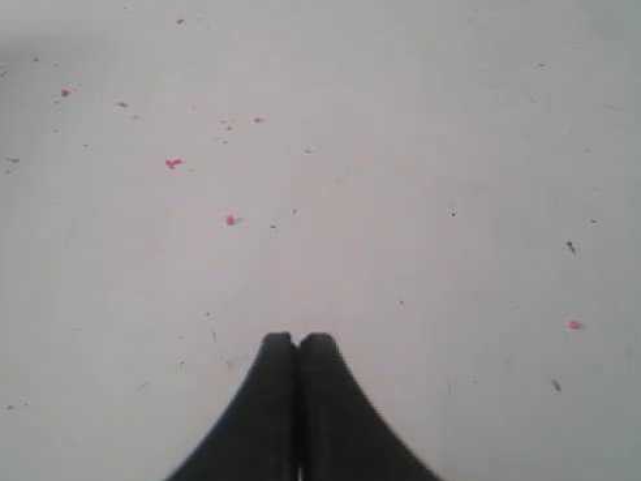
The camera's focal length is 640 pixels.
**Give the range difference of the white desk seen at 461,120 relative to point 633,390. Answer in millimeters.**
approx. 122 millimetres

**Is point 13,237 farther from the camera than point 431,452, or is it the other way around?**
point 13,237

**Work out how far the white desk seen at 461,120 is from point 214,162. Answer in millimeters.**
approx. 148 millimetres

**Give the range difference of point 239,323 relative to point 515,441. Answer in millimeters.**
approx. 38 millimetres

**Compute the norm of the vector from point 13,237 to point 633,390. Answer in millimeters.**
approx. 293 millimetres

**How far off is point 116,0 from whoever took this picture, in millimeters?**
approx. 511 millimetres

